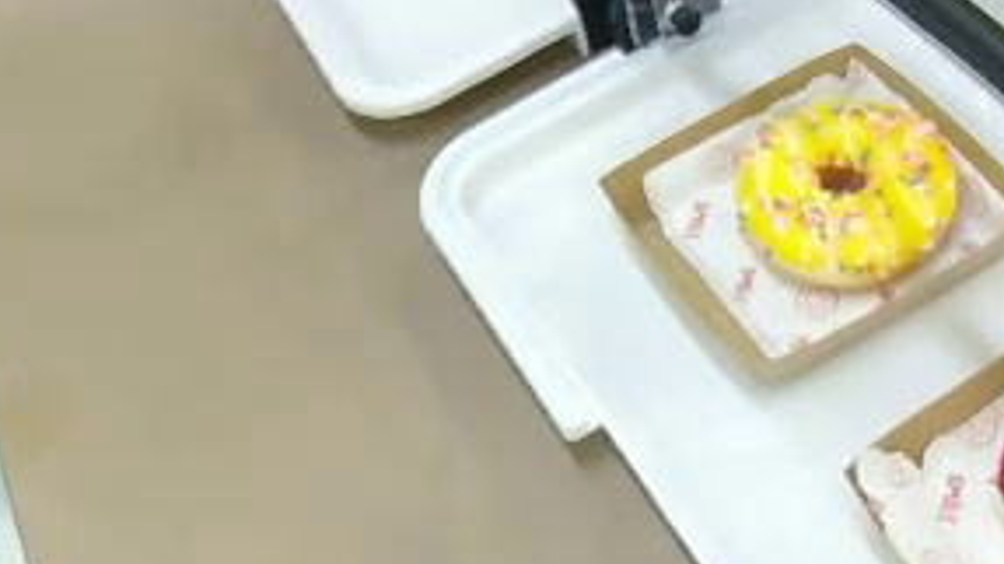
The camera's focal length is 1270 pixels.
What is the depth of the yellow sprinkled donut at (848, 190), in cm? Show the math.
Real size: about 9.2 cm
Edge pixels: (739, 196), (956, 196)
Apparent size = 956 - 739 = 217 px
Depth = focal length * real size / apparent size = 1270 * 9.2 / 217 = 53.8 cm
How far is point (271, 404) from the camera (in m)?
0.57
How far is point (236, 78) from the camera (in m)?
0.71
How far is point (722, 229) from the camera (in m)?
0.56
